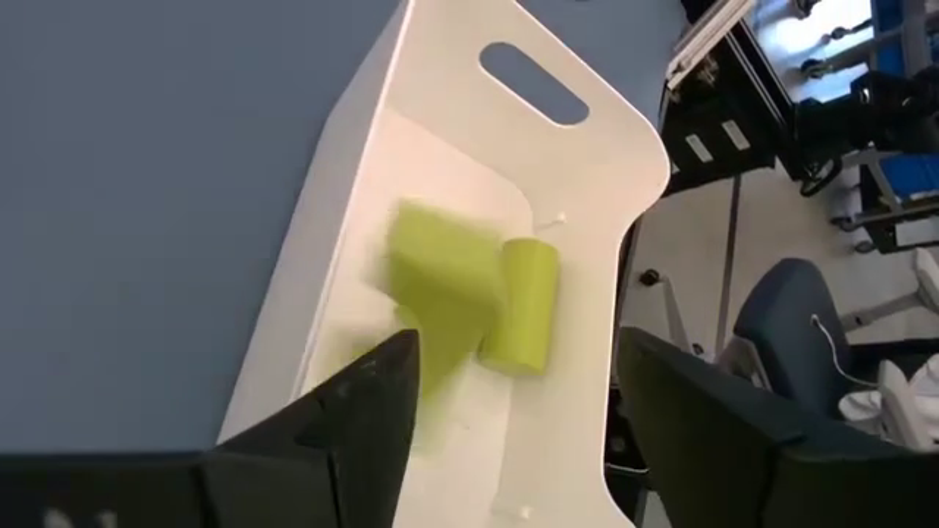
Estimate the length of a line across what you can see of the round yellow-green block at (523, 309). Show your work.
Physical size ~ 6.1 cm
Endpoints: (509, 372), (539, 240)
Apparent size = sqrt((539 - 509)**2 + (372 - 240)**2) = 135 px
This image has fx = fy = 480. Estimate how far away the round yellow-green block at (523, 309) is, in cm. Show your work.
Depth = focal length * physical size / apparent size = 480 * 6.1 / 135 = 21.7 cm
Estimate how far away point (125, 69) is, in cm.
15.6
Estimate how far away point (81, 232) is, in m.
0.140
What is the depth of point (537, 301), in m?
0.213
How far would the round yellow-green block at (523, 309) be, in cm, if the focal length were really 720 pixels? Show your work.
Depth = focal length * physical size / apparent size = 720 * 6.1 / 135 = 32.5 cm
